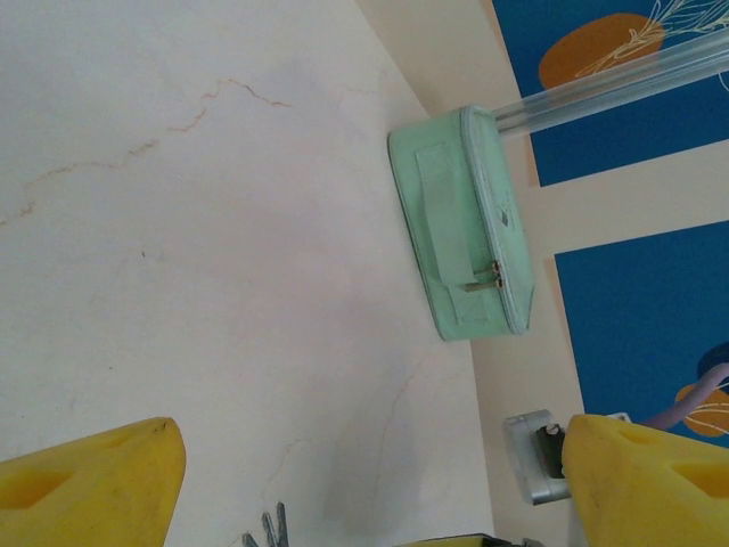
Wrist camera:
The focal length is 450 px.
When the point at (304, 189) and the point at (330, 84) are compared by distance to the camera, the closer is the point at (304, 189).
The point at (458, 359) lies at roughly 0.553 m from the camera.
The distance between the lens and the point at (443, 148) is 0.447 m.
The image puts the point at (437, 457) at a depth of 0.431 m.
From the viewpoint of this photo, the point at (305, 349) is 0.272 m away.
The distance between the lens and the point at (100, 439) is 0.081 m.
